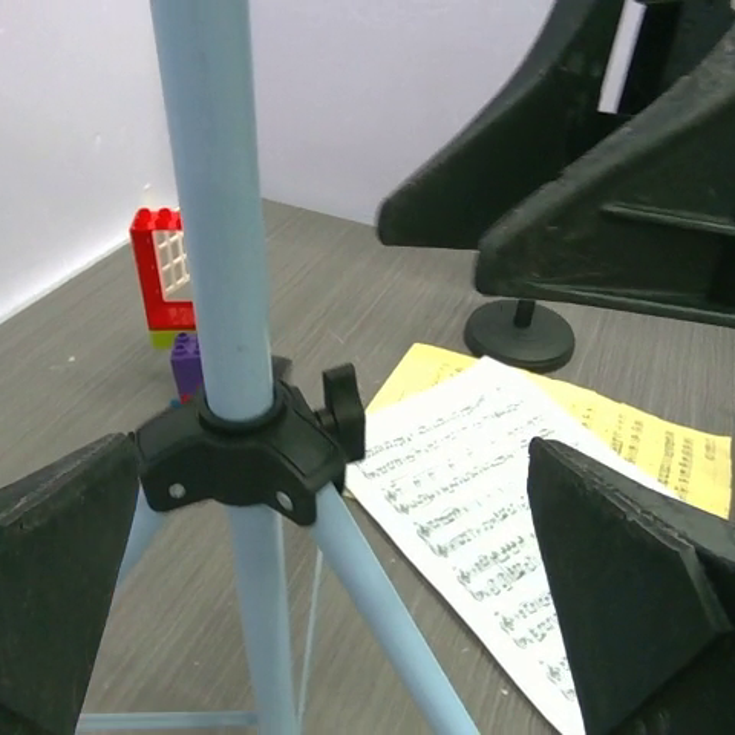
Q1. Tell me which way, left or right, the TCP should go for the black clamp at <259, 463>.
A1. left

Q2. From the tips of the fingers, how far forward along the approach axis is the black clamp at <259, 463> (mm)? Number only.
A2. 18

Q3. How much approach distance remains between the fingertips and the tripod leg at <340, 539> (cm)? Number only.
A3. 0.5

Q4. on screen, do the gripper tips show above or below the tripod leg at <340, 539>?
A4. Above

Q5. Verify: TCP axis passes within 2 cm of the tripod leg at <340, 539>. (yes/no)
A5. No

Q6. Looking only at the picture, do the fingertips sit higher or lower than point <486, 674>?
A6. Higher

